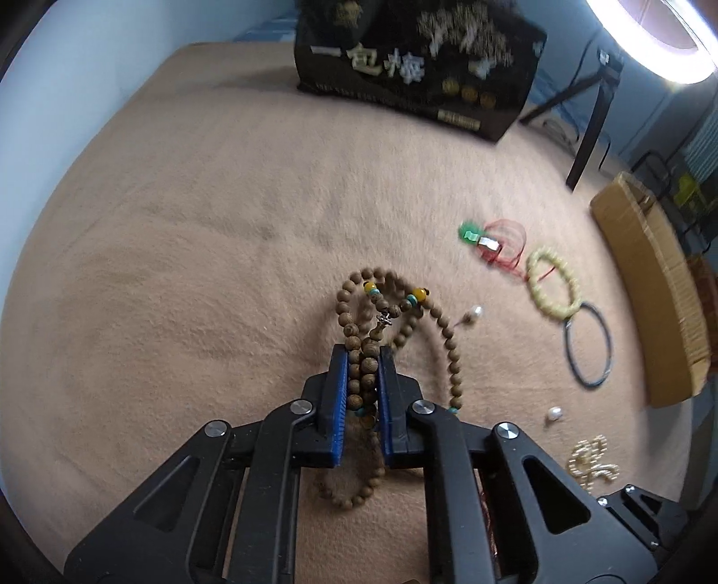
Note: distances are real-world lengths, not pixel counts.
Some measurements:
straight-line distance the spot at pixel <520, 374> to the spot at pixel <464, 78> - 25.8 centimetres
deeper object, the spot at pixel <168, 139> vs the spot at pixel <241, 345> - the spot at pixel <168, 139>
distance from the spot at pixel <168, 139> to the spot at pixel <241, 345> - 20.9 centimetres
